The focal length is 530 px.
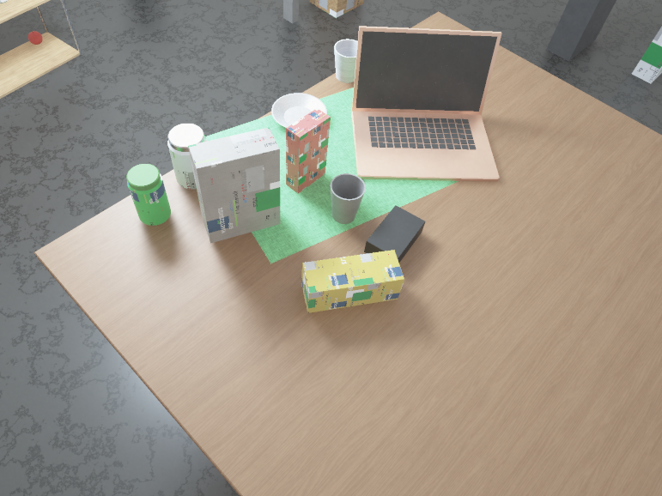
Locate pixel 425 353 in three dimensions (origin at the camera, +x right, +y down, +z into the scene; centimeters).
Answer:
(18.0, 20.2, 101.8)

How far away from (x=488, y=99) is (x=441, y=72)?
0.690 ft

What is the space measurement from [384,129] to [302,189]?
289 mm

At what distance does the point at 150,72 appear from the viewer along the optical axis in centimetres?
247.9

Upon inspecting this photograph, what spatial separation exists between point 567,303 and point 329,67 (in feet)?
6.108

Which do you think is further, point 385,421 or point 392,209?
point 392,209

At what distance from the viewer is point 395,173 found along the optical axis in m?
1.265

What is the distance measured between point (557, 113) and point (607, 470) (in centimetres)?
93.1

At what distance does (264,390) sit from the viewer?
95.4cm

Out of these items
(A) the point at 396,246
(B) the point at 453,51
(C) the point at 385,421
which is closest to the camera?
(C) the point at 385,421

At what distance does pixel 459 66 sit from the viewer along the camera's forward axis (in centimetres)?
132.4

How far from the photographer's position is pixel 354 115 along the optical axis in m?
1.373

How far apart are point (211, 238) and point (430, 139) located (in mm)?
605

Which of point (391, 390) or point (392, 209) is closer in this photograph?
point (391, 390)

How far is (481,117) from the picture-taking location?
1.405 m

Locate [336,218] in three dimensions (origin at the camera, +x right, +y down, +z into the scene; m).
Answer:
(0.011, -0.065, 1.174)

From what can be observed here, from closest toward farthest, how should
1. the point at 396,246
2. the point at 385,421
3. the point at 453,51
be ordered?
1. the point at 385,421
2. the point at 396,246
3. the point at 453,51

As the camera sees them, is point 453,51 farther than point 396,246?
Yes

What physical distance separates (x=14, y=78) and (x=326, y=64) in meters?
1.425

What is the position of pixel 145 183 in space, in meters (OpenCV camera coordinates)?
(-0.364, -0.127, 1.043)

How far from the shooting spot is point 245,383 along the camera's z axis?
37.74 inches

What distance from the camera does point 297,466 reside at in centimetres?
88.5

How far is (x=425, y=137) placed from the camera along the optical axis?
4.408 feet
